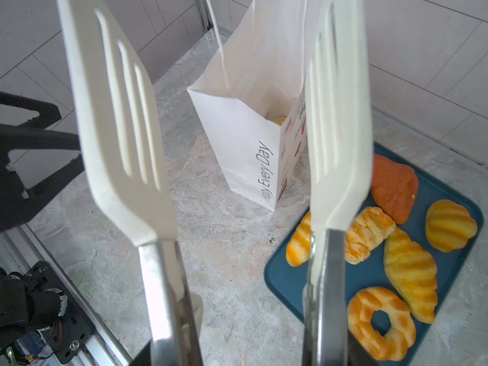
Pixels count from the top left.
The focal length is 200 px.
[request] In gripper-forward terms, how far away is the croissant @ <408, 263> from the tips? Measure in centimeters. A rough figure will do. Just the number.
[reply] 20
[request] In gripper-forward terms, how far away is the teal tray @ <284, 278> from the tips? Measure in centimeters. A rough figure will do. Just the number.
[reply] 23
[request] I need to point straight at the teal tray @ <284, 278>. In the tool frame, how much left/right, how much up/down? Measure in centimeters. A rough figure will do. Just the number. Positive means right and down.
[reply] [+7, +23]
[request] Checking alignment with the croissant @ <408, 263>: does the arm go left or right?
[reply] right
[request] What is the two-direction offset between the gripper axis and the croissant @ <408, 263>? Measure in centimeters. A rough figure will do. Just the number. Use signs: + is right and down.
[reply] [+28, +16]
